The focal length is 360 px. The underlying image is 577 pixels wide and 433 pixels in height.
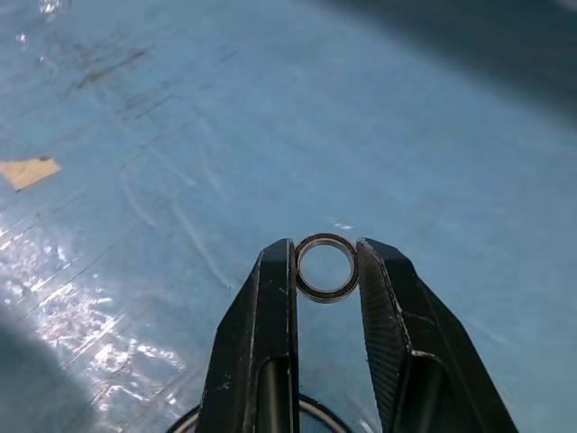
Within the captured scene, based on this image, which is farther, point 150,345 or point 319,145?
point 319,145

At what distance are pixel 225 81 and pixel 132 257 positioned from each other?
0.498 ft

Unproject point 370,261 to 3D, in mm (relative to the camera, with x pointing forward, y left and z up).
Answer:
(87, -21, -10)

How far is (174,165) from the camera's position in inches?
8.62

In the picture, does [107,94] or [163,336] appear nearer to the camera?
[163,336]

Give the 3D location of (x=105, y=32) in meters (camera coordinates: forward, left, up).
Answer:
(0.296, 0.149, 0.157)

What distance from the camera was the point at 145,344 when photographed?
16.2cm

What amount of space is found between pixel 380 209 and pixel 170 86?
17.4cm

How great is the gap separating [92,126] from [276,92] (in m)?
0.129

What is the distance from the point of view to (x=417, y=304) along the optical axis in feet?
0.229

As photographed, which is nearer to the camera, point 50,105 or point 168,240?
point 168,240

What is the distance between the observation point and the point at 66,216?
194 millimetres

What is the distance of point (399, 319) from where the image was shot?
0.219ft

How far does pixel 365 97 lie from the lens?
0.885 feet

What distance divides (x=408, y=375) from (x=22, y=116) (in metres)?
0.275

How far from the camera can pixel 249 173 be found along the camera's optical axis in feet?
0.722

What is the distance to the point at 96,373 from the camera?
0.154 meters
